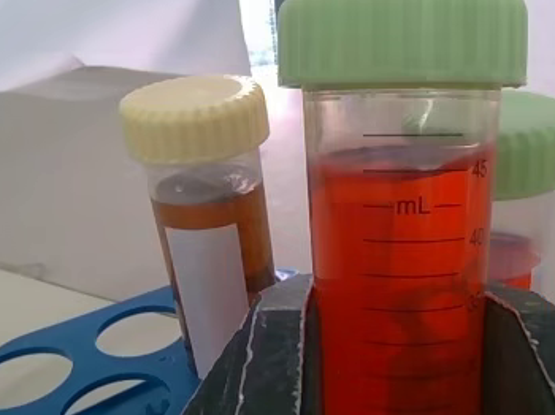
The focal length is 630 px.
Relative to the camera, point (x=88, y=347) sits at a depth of 18.8 cm.
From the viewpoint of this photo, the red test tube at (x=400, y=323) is 8.0 cm away.
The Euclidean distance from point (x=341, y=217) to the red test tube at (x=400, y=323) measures 1.6 cm.
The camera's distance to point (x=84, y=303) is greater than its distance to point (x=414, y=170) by 22.1 cm.
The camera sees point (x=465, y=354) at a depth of 8.3 cm.
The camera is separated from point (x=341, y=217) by 8.1 cm.
